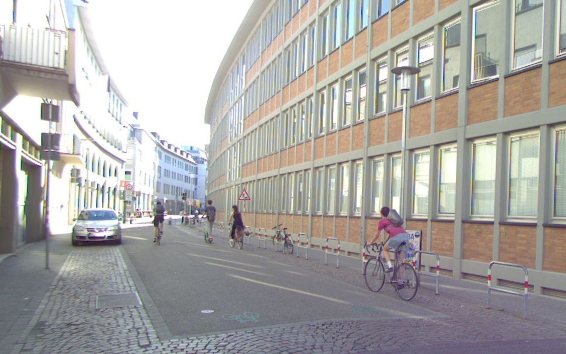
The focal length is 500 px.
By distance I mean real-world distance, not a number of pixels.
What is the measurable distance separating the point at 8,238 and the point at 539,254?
47.2ft

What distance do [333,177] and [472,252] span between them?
8.92m

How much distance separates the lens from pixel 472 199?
11.7 metres

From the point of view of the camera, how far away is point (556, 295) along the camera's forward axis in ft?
29.6

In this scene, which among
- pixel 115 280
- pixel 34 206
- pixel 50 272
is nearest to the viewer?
pixel 115 280

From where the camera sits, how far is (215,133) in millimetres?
56469

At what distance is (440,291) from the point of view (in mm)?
9826

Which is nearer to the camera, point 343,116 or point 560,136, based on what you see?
point 560,136

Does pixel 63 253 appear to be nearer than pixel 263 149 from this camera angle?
Yes

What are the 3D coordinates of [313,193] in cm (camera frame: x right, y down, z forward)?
(136, 69, 2148)

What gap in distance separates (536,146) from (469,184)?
7.04 feet

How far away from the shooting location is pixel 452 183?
495 inches

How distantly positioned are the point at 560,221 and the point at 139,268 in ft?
31.5

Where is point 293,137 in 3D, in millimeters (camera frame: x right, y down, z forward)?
(586, -1893, 25255)

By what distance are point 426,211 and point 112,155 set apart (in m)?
58.9

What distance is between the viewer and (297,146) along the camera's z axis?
2405 cm

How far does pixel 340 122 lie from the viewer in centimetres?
1923

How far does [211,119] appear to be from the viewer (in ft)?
210

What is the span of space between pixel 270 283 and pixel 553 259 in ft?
18.8

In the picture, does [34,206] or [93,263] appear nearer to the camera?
[93,263]

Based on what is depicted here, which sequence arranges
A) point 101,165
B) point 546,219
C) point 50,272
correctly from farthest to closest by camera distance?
point 101,165
point 50,272
point 546,219

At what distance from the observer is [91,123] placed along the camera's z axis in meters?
52.6

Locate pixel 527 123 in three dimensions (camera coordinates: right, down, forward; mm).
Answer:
(5206, -1119, 10040)
